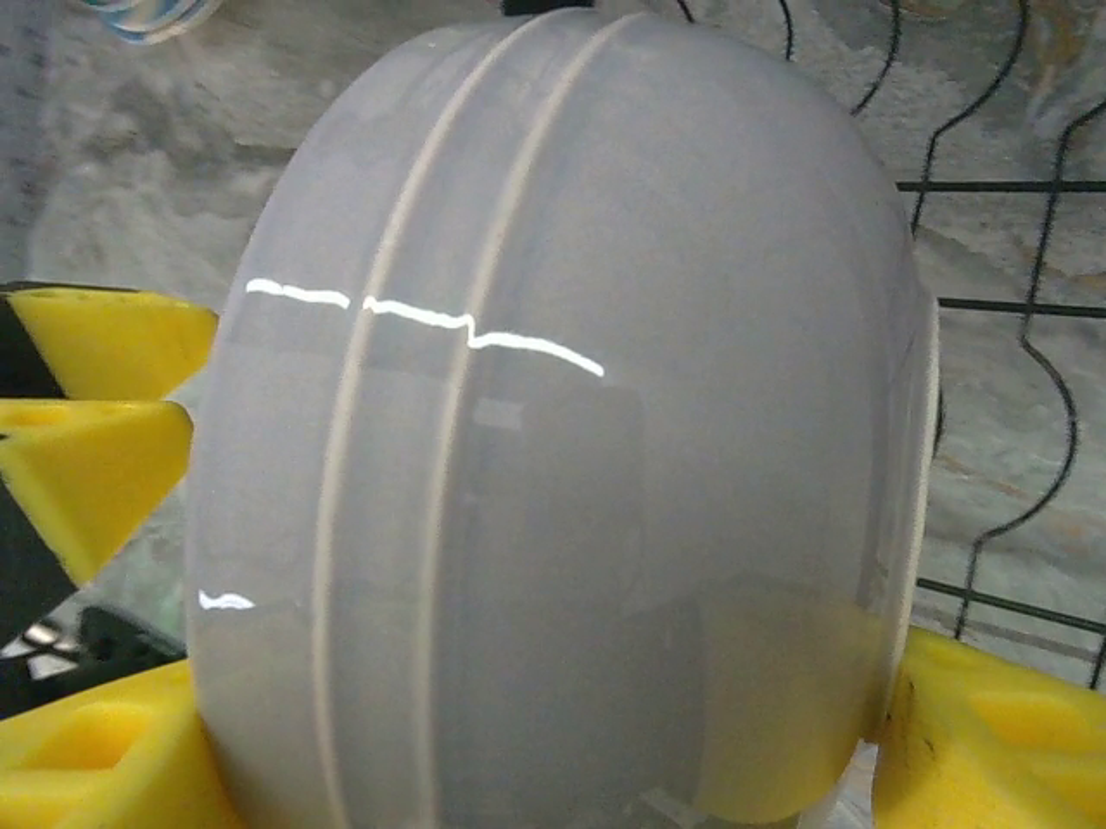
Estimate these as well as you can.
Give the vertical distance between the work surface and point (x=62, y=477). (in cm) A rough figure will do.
21
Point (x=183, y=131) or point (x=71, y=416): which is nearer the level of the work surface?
point (x=183, y=131)
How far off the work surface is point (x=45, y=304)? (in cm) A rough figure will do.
17
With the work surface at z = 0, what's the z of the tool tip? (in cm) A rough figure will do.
19
